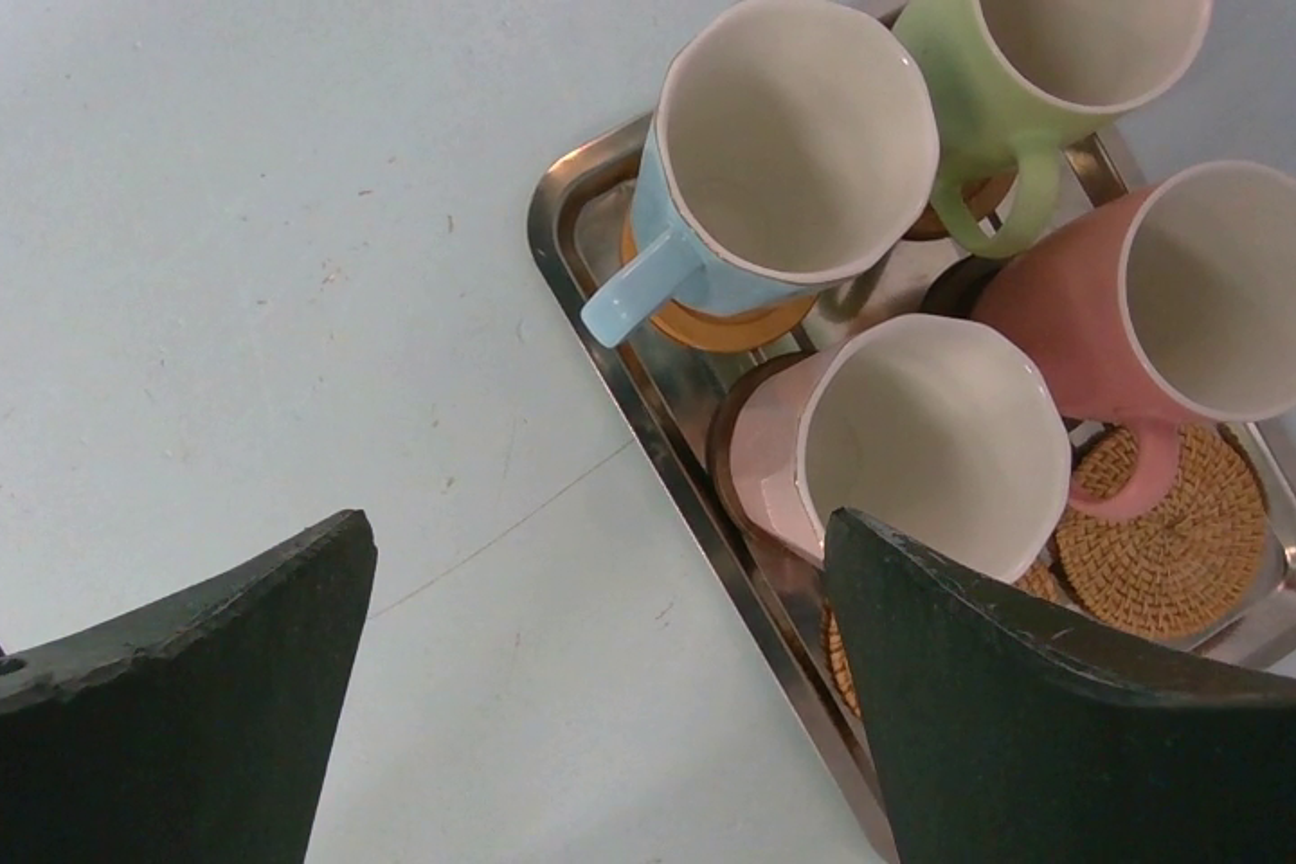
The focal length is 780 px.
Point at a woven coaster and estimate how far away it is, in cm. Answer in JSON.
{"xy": [1158, 571], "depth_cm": 34.3}
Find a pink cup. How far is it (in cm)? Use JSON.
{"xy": [1174, 306], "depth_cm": 27.8}
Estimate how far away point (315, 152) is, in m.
0.322
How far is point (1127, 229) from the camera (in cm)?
23.2
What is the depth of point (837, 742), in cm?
32.7
